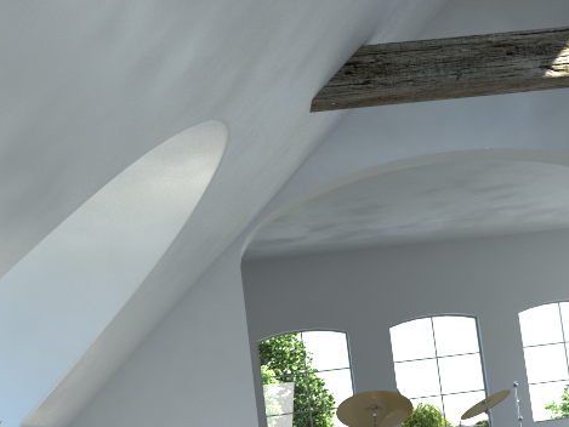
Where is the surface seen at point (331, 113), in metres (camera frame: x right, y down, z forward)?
(0.25, -0.51, 5.64)

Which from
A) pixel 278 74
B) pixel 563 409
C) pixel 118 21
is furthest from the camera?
pixel 563 409

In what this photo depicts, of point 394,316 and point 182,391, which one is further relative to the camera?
point 394,316

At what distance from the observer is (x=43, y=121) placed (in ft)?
7.85

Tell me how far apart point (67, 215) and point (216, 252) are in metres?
2.74

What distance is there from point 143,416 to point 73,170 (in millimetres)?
3245

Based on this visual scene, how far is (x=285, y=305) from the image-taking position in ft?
36.5

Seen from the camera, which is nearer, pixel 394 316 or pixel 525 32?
pixel 525 32

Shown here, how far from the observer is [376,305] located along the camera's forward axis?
36.6 feet

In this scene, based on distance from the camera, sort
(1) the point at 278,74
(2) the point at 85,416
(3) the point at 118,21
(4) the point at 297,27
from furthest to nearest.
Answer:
(2) the point at 85,416 → (1) the point at 278,74 → (4) the point at 297,27 → (3) the point at 118,21

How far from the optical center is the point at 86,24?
7.29 ft

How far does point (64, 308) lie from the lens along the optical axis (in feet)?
15.2

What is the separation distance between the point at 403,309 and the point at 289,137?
633 centimetres

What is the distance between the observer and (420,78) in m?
4.92

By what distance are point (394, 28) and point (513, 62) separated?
698 mm

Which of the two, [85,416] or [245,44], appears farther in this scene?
[85,416]

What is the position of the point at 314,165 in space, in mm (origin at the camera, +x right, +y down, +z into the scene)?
(173, -267, 6121)

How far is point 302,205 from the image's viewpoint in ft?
28.7

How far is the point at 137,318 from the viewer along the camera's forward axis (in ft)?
16.9

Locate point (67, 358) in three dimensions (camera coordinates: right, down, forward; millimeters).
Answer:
(-938, 628, 4666)

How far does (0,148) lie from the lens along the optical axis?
230 cm

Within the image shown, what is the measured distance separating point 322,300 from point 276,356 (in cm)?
75

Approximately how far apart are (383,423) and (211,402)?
3.17 meters
